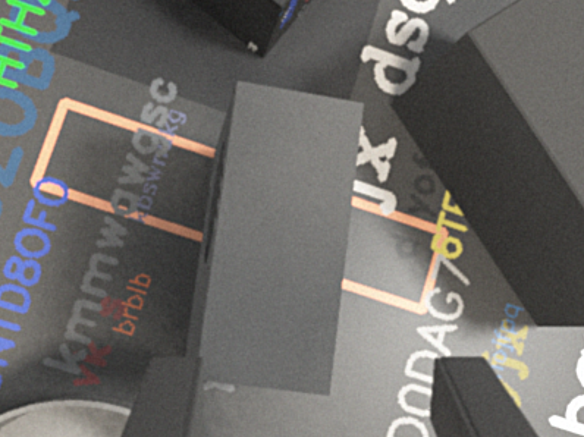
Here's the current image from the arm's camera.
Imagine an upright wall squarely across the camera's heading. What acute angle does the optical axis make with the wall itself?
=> Roughly 14 degrees.
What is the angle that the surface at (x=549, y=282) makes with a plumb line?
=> Roughly 0 degrees.
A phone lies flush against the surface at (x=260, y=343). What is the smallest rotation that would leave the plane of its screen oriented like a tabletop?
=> Roughly 0 degrees.
